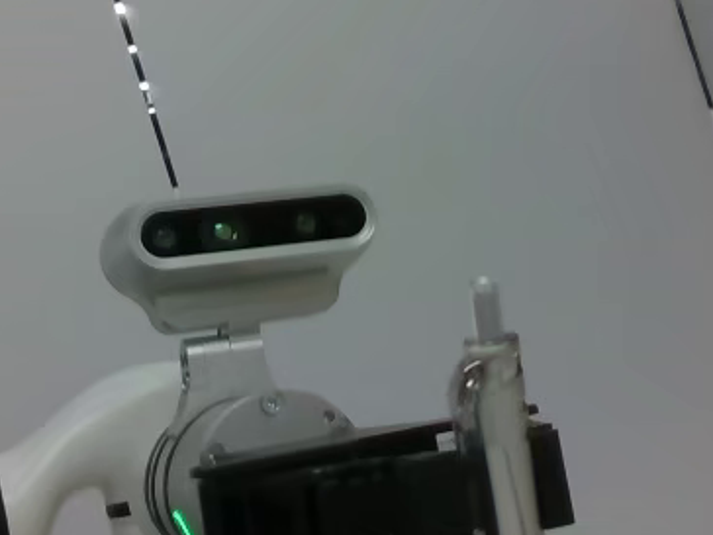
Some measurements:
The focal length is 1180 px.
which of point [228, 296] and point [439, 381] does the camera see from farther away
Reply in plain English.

Given point [228, 296] and point [439, 381], the farther one from the lens is point [439, 381].

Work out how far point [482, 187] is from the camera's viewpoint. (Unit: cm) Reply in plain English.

From where the picture was taken, point [482, 187] is about 87.9 centimeters away.

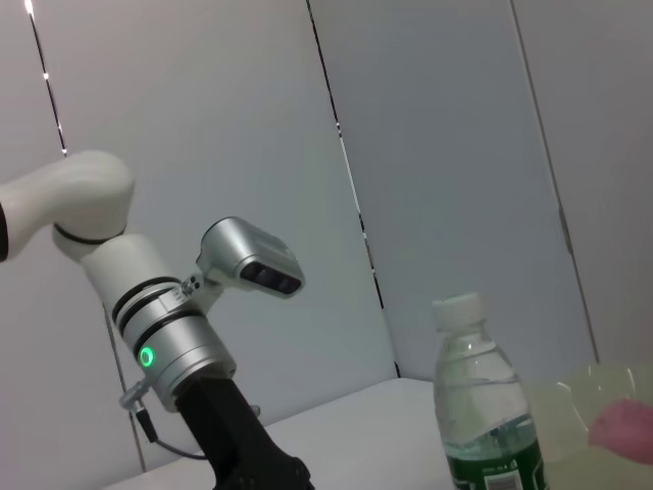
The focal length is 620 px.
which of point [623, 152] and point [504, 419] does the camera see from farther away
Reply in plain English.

Given point [623, 152] and point [504, 419], the farther one from the lens is point [623, 152].

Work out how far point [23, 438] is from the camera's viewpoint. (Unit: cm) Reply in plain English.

From where the picture was taken, point [23, 438] is about 77.0 centimeters away.

